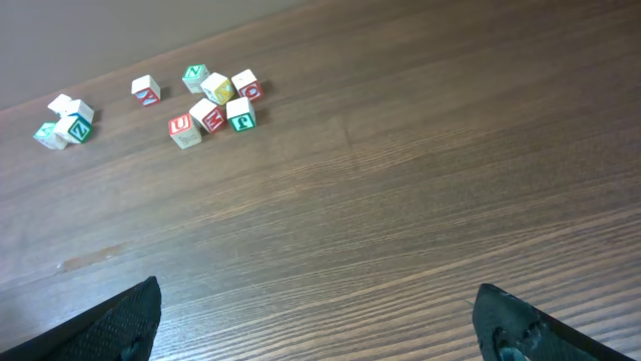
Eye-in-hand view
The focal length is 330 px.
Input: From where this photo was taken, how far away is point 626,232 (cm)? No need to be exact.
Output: Approximately 28 centimeters.
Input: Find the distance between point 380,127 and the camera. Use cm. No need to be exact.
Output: Roughly 40 centimeters.
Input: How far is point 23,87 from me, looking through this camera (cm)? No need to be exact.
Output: It's 57 centimeters away.
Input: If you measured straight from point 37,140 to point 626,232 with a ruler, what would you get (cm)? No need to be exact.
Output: About 77 centimeters apart.
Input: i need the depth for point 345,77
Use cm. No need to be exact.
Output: Around 46 centimeters.
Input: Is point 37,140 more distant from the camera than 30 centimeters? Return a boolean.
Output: true
